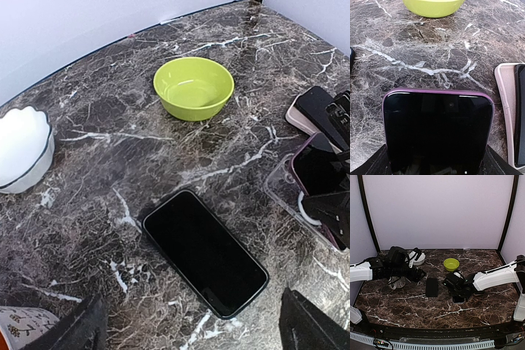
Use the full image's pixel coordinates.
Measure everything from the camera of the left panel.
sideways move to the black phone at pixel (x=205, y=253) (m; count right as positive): 0.016
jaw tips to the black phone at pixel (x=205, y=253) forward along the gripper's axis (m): 0.148
